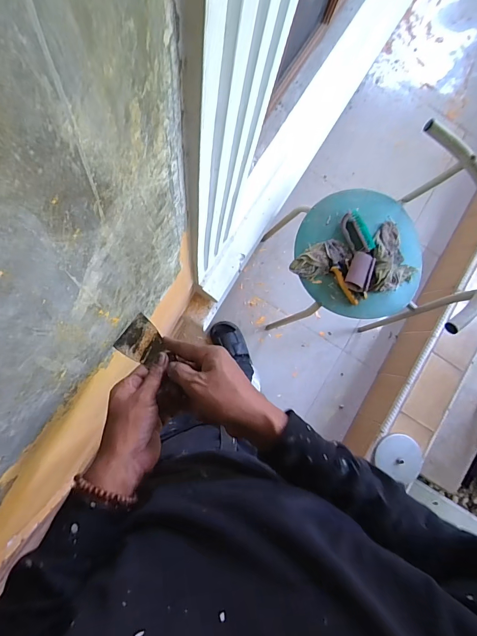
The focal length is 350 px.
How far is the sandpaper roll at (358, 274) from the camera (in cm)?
100.7
